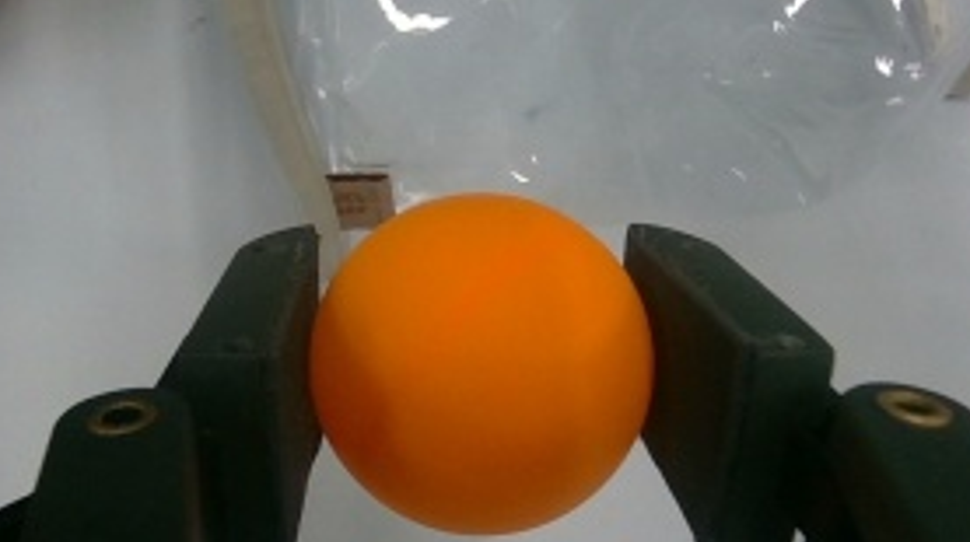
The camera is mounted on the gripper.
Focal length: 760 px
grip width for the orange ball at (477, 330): 42 millimetres.
